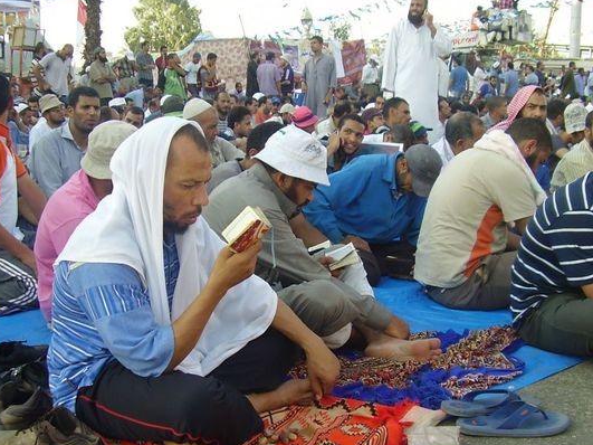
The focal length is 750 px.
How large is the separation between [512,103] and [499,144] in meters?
1.92

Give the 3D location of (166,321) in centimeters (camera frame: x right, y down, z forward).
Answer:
(-44, 33, 250)

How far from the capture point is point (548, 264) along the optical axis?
3584mm

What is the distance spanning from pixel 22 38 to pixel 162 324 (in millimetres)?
14993

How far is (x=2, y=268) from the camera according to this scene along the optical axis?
14.6 feet

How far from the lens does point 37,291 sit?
4.36 meters

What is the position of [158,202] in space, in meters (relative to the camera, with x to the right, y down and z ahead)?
(-0.45, -0.06, 2.41)

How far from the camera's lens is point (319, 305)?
10.9 ft

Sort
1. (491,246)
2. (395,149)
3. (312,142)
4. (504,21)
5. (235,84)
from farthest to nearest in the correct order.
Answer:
(504,21)
(235,84)
(395,149)
(491,246)
(312,142)

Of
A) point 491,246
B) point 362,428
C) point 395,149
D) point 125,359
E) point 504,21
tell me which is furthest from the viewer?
point 504,21

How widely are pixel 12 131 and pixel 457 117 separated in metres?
5.12

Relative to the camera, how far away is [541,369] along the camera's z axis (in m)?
3.52

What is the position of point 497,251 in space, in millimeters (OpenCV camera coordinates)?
(1229, 175, 4588)

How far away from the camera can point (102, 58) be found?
1359cm

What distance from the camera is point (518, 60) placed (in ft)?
94.8

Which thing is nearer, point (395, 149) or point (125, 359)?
point (125, 359)

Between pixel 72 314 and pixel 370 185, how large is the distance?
2.87 metres

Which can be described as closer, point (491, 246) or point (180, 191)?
point (180, 191)

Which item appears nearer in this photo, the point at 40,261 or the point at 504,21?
the point at 40,261

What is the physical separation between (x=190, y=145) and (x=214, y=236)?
0.49m

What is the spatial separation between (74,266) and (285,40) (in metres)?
21.5

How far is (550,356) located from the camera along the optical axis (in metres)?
3.66

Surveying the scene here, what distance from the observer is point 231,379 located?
9.45ft
